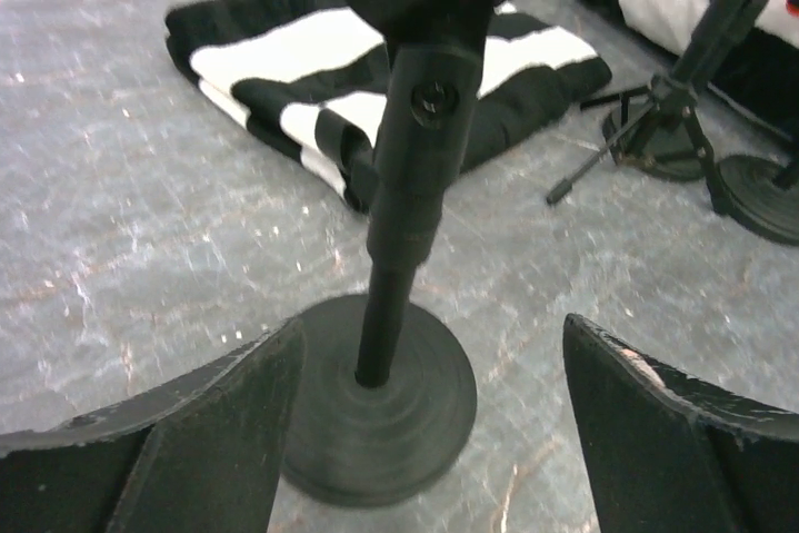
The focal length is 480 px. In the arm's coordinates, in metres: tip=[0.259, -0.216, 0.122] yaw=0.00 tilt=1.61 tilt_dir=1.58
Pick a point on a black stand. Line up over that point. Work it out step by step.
Black stand: pixel (385, 406)
Where the gripper would land: (392, 449)
Offset right in the image ≈ -0.005 m
Offset up in the image ≈ 0.019 m
Image right, in the arm's axes = (cos(yaw), sin(yaw)) = (cos(0.00), sin(0.00)) = (1.000, 0.000)
Image up, in the arm's axes = (-sin(yaw), cos(yaw)) = (0.000, 1.000)
Move = offset right * image right + offset up * image up = -0.005 * (1.000, 0.000) + 0.019 * (0.000, 1.000) = (-0.005, 0.019) m
Target = tip + move = (0.259, -0.216) + (-0.005, 0.019) = (0.254, -0.197) m
Length of the move = sqrt((-0.005)^2 + 0.019^2) = 0.01965 m
Lined up before moving (within 0.02 m)? 0.01965 < 0.02, so yes
